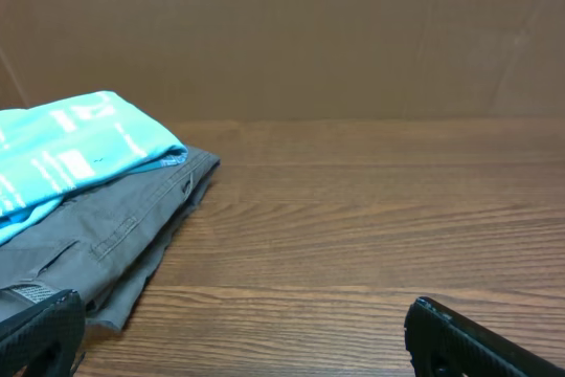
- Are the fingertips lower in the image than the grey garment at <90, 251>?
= yes
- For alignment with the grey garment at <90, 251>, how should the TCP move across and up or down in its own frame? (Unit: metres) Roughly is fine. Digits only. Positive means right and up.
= [-0.11, -0.07]
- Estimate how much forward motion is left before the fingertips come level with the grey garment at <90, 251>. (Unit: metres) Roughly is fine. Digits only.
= 0.13
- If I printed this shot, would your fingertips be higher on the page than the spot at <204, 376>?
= yes
